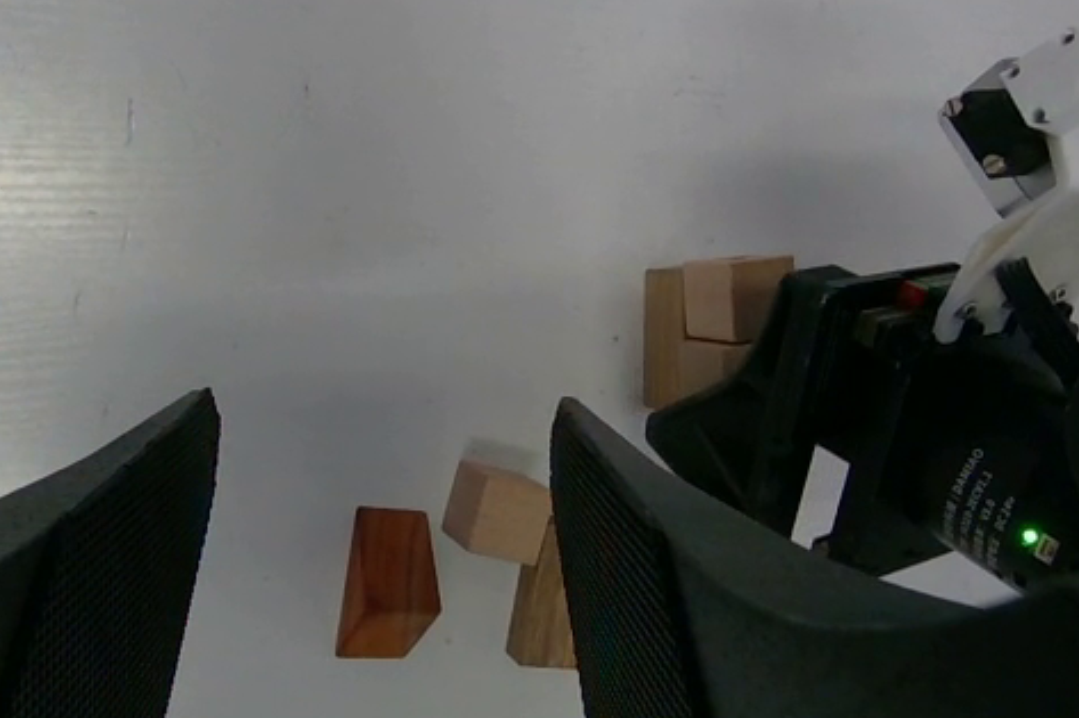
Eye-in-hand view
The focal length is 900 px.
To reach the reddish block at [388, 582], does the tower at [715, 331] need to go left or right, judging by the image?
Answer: Left.
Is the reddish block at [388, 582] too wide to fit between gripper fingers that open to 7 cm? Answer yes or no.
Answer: No.
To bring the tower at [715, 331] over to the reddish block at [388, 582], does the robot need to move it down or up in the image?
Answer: Down.
